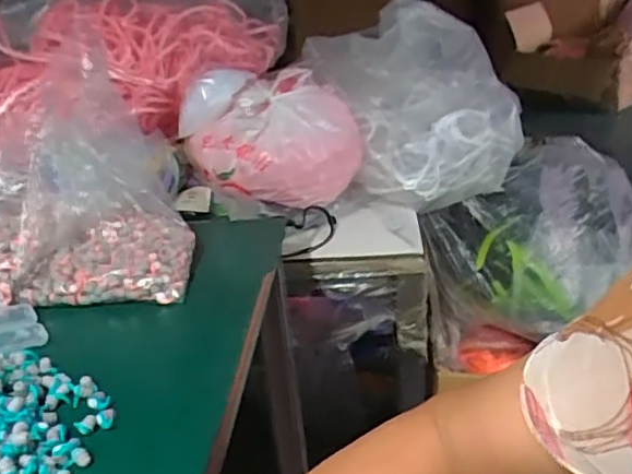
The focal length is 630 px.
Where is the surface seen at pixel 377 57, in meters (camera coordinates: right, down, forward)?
(0.094, -0.277, 0.981)

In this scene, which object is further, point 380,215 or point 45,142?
point 380,215

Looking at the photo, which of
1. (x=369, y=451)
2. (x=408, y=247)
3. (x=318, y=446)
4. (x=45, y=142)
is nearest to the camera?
(x=369, y=451)

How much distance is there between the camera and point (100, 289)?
2.138 feet

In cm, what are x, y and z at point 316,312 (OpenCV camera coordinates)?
(0.0, 11.0, 91.6)

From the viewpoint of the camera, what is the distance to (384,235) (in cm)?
92.1

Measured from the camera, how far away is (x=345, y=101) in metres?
0.99

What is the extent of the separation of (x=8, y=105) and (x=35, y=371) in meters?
0.40

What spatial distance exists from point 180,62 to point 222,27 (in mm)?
112

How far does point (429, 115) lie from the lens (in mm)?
997

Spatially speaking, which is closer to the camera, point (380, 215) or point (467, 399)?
point (467, 399)

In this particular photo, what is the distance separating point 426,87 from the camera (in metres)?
1.02

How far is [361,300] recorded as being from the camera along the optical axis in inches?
35.57

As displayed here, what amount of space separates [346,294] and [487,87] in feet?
1.46

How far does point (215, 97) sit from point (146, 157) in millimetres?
134

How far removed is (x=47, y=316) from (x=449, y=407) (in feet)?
1.48

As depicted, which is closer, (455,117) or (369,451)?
(369,451)

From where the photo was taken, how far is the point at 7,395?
1.603 feet

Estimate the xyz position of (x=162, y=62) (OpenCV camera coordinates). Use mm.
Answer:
(-223, -252, 904)

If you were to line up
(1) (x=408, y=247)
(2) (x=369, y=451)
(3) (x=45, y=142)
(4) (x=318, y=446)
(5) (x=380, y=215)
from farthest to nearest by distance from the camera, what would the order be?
(4) (x=318, y=446) → (5) (x=380, y=215) → (1) (x=408, y=247) → (3) (x=45, y=142) → (2) (x=369, y=451)

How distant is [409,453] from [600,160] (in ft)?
2.54

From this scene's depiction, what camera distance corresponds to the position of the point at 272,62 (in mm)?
1113

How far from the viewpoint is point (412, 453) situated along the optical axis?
37.4cm
